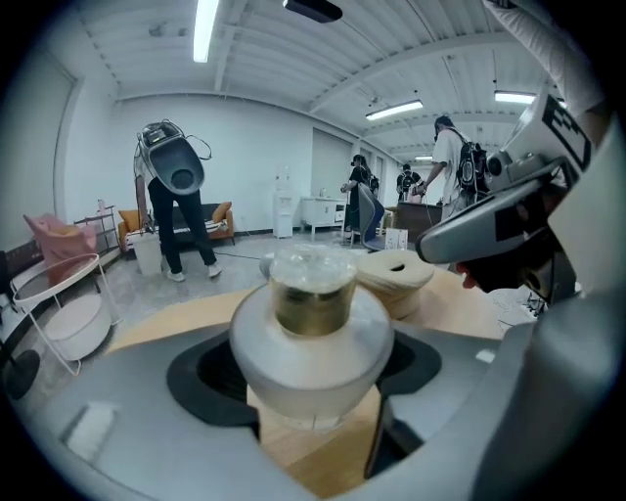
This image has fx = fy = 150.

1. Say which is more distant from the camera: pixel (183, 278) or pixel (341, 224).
pixel (341, 224)
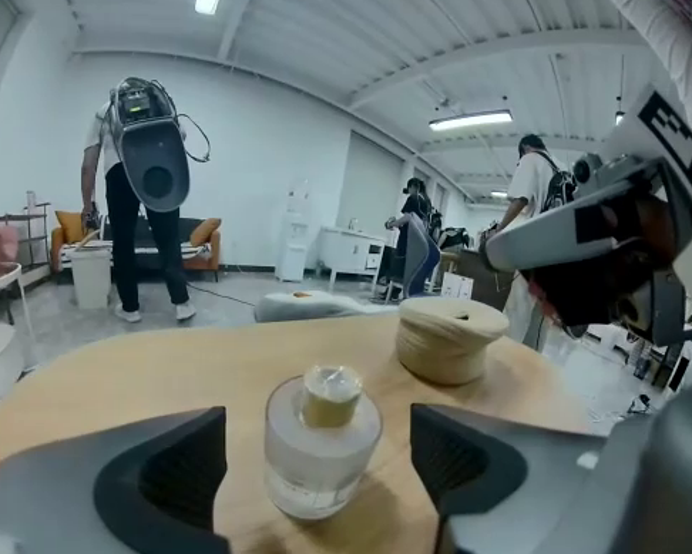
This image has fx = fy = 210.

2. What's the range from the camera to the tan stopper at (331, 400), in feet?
about 0.3ft
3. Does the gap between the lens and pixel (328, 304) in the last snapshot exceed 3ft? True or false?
false
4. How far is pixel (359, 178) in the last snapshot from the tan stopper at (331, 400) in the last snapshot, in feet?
about 13.4ft
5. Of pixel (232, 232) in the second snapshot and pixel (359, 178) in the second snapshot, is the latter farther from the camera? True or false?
true
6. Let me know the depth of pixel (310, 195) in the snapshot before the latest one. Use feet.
about 11.4ft
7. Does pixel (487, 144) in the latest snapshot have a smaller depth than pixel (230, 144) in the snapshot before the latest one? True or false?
false
